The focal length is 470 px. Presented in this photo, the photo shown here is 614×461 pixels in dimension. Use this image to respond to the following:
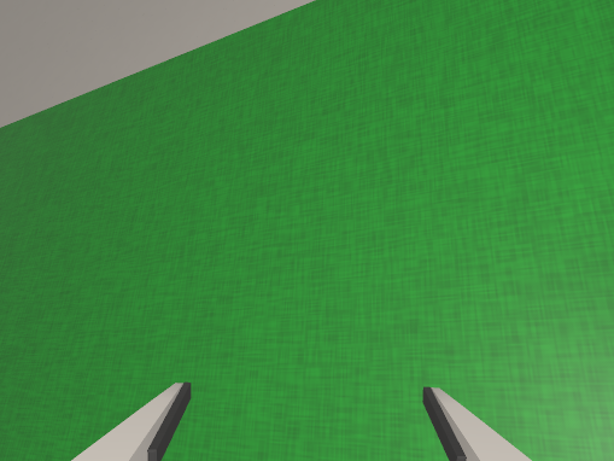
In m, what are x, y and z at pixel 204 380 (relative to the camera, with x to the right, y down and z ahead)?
(-0.065, 0.094, 0.295)

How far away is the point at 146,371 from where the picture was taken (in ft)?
1.047

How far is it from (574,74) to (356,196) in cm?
13.8

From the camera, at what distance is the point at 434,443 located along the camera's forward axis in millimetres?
222

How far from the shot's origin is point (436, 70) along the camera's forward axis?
0.309 meters

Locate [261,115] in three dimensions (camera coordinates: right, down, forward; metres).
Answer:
(-0.037, -0.091, 0.370)

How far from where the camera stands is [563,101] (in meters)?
0.260

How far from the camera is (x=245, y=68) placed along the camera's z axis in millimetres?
403

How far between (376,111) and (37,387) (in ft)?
1.079

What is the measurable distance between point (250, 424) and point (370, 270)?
0.365 feet

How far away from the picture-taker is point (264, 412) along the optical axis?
0.878 feet

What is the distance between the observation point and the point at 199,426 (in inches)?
11.15

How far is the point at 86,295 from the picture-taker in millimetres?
380

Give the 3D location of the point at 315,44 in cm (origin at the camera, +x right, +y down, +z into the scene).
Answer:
(0.6, -14.8, 37.4)

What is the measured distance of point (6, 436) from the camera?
1.170ft
